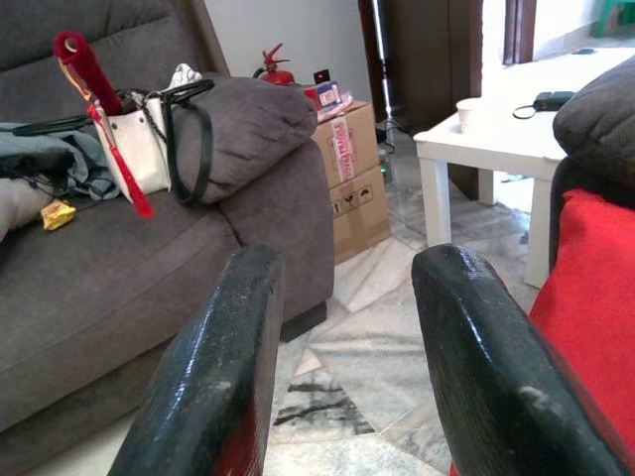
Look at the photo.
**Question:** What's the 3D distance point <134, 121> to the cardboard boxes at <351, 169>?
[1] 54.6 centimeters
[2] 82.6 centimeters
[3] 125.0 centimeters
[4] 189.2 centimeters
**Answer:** 1

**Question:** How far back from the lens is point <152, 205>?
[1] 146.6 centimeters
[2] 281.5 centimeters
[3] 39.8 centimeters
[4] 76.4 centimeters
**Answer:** 4

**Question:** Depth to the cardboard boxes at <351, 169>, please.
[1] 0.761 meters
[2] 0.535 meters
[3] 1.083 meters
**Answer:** 3

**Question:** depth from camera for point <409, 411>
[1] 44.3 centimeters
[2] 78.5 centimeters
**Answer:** 2

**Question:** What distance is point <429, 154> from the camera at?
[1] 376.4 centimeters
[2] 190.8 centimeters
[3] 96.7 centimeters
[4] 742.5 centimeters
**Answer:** 3

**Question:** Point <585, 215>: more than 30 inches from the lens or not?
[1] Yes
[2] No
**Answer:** 2

